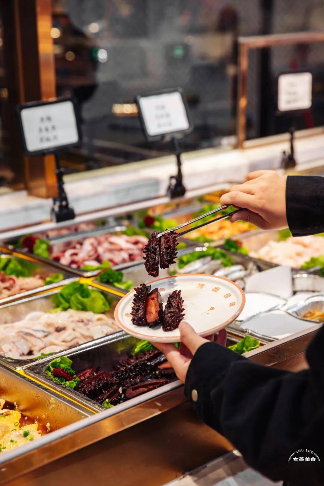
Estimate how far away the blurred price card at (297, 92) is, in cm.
488.3
